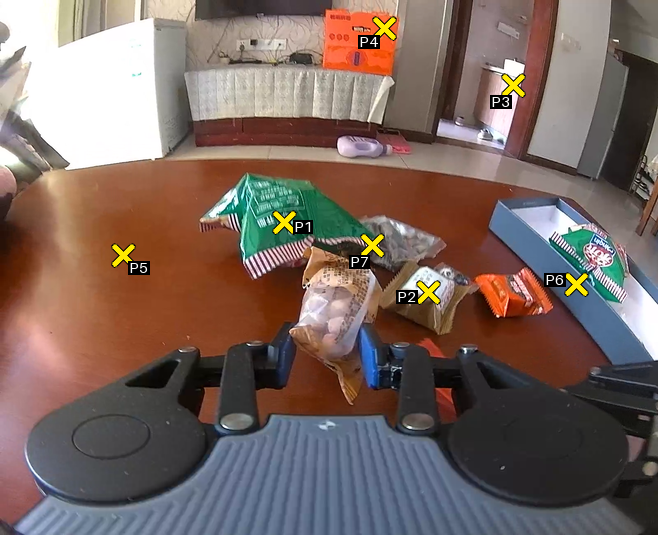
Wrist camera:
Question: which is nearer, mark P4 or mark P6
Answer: Mark P6

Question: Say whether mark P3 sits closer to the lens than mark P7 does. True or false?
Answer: False

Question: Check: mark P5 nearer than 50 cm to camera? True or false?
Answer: True

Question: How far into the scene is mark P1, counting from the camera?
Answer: 21.7 cm

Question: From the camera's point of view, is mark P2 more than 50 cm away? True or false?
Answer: False

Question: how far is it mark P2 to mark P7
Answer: 5.9 cm

